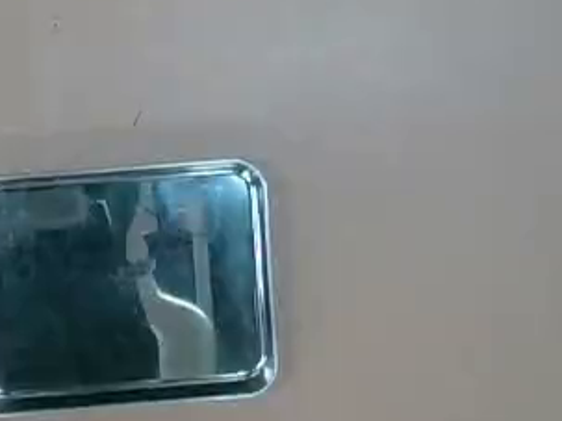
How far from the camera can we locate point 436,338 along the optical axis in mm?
650

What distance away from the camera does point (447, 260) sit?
0.643 m

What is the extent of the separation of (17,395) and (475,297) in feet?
1.342

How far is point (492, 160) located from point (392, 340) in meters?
0.179

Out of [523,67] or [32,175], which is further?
[523,67]

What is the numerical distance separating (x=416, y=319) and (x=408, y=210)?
9.7cm

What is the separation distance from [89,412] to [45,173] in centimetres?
21.4

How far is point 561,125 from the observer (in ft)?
2.103

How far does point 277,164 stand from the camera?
0.616 metres

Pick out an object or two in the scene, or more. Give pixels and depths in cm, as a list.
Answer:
- tray [114, 284]: 60.4 cm

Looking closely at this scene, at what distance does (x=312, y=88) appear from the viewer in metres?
0.612

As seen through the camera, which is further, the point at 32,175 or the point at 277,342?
the point at 277,342

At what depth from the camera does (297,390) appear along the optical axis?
2.103 feet

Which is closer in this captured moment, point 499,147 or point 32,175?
point 32,175

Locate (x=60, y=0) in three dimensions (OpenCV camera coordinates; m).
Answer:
(-0.183, -0.174, 0.578)

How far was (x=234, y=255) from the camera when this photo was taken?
2.014 feet

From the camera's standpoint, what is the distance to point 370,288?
25.11 inches

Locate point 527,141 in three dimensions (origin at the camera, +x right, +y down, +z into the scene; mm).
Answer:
(211, -59, 639)
